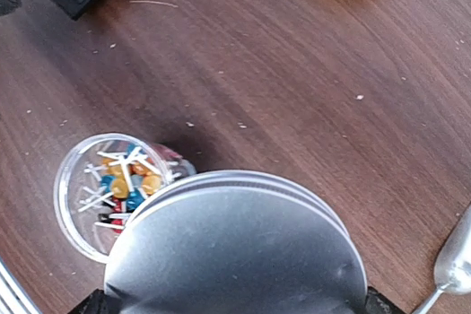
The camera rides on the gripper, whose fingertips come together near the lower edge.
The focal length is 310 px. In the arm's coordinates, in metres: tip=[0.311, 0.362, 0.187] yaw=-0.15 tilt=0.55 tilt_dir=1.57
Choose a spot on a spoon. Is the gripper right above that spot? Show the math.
Spoon: pixel (463, 260)
Spot straight below the gripper: (234, 309)
Offset right in the image ≈ 0.202 m
Offset up in the image ≈ -0.039 m, after correcting for the viewing angle (in raw pixels, the point is above the landing spot)
Image right, in the arm's axes = (cos(yaw), sin(yaw)) = (cos(-0.15), sin(-0.15)) = (0.989, -0.149)
Image up, in the arm's axes = (-sin(yaw), cos(yaw)) = (0.149, 0.989)
Move = offset right × image right + offset up × image up = 0.202 × (0.989, -0.149) + (-0.039) × (0.149, 0.989) = (0.194, -0.069) m
Goal = tip + move = (0.311, 0.362) + (0.194, -0.069) = (0.505, 0.293) m
Length of the move = √(0.194² + (-0.069)²) = 0.206 m
Lined up (within 0.02 m)? 0.206 ≥ 0.02, so no
